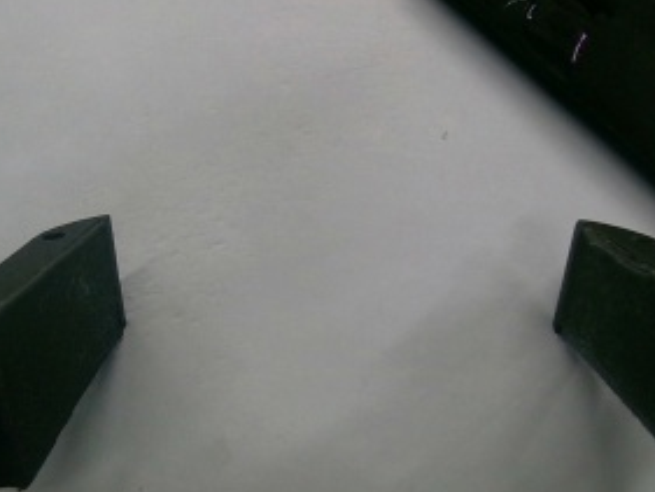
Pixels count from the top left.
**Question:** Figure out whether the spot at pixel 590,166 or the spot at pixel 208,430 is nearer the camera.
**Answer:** spot at pixel 208,430

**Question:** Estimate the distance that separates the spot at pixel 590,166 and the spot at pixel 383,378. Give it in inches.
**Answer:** 2.8

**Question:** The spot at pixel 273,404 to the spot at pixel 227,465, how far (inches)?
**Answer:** 0.5

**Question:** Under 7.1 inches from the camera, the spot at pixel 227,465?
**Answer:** Yes

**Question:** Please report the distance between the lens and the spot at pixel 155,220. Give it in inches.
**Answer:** 4.3

